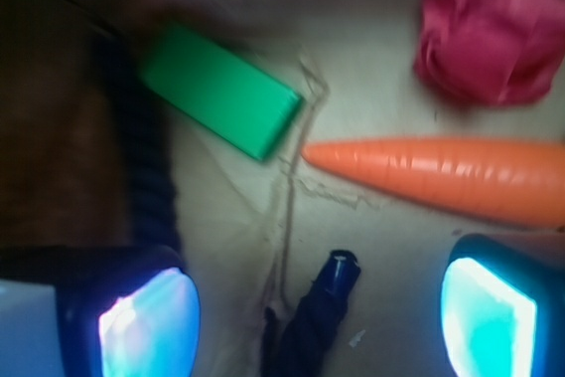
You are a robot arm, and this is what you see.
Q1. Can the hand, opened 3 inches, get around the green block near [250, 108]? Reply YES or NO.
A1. YES.

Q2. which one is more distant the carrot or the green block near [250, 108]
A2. The green block.

